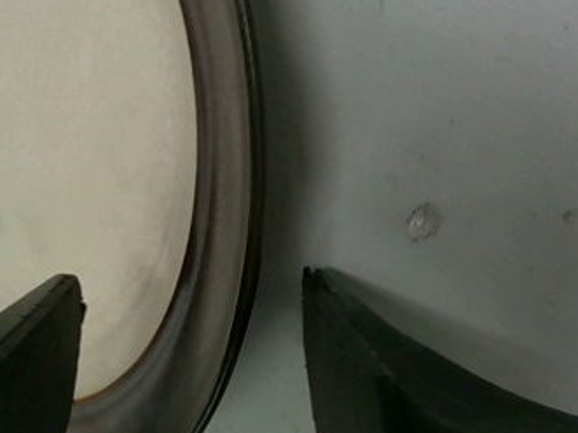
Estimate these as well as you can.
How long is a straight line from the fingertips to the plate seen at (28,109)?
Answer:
About 92 mm.
